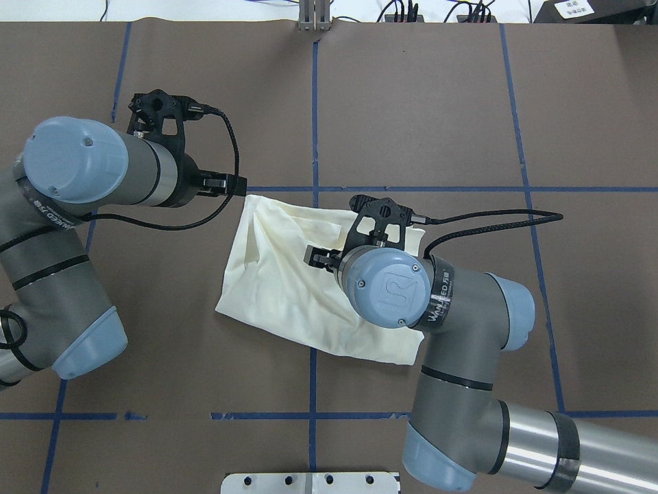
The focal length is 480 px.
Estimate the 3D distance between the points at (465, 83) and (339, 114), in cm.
26.9
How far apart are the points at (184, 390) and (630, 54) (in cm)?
111.4
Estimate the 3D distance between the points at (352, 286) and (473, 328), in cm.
12.8
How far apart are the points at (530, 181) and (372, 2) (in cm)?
63.5
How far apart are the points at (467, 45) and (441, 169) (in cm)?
31.1
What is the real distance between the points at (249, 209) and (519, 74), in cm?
62.5
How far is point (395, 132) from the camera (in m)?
0.94
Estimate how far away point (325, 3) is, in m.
0.97
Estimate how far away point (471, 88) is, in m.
0.98
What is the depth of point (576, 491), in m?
0.47
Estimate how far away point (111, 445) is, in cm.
73.8
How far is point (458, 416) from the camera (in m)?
0.47
